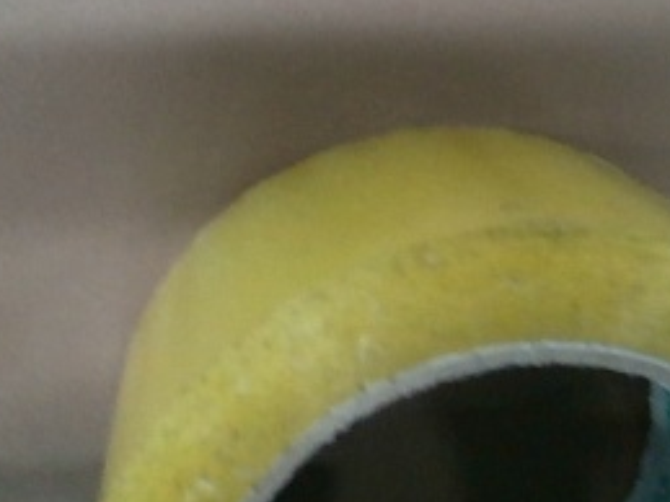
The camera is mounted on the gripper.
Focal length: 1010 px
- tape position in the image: x=456, y=285
